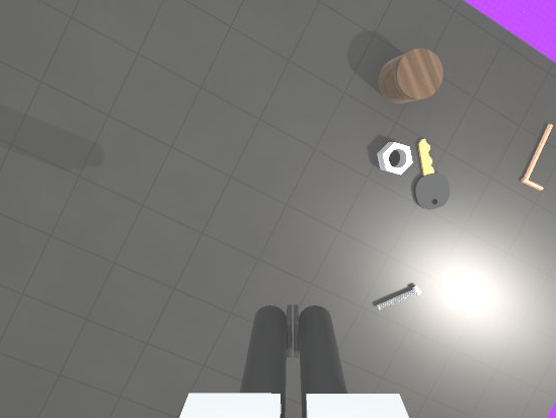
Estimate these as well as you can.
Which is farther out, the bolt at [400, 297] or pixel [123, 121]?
the bolt at [400, 297]
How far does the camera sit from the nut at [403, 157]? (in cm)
27.9 centimetres
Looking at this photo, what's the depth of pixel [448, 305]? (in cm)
30.7 centimetres
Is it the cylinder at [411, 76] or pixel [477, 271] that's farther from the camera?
pixel [477, 271]
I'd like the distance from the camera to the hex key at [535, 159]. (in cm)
29.6 centimetres
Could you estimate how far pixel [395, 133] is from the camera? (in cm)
28.1 centimetres
